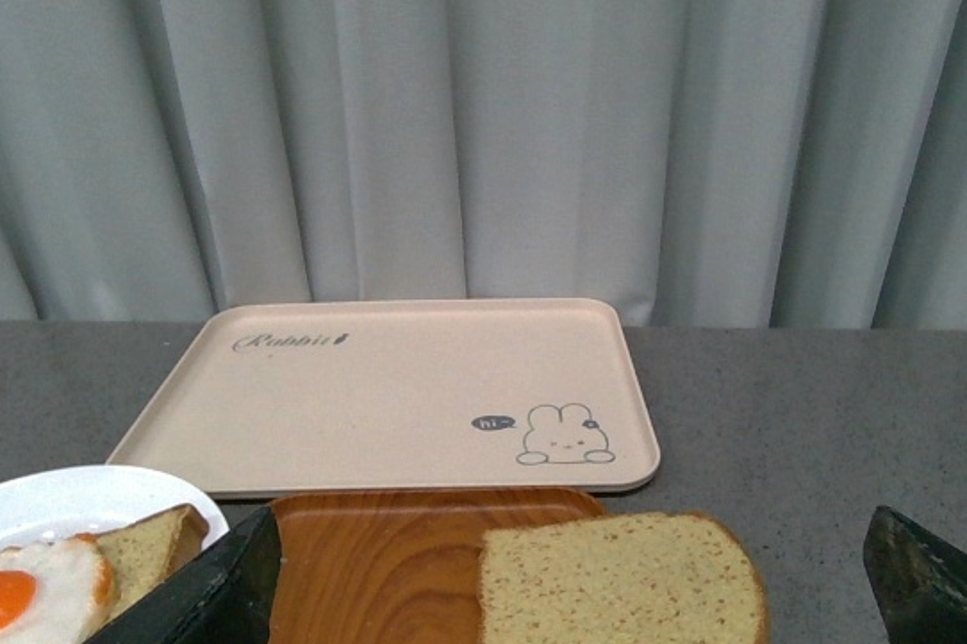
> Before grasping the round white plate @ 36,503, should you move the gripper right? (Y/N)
N
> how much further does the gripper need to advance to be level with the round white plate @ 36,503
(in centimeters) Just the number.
25.2
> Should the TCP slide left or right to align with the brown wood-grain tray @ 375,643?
left
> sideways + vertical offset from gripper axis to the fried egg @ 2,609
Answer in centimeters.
left 24.0, then down 19.2
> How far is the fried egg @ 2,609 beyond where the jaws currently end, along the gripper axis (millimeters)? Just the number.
149
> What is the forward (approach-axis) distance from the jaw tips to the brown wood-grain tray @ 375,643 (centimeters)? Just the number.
16.8
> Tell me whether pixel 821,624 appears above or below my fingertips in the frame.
below
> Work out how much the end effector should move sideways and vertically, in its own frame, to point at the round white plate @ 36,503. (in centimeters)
left 29.2, then down 21.9
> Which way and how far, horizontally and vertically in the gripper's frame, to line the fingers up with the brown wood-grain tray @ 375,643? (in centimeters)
left 7.3, then down 23.8
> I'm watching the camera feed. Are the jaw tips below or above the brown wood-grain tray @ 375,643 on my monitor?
above
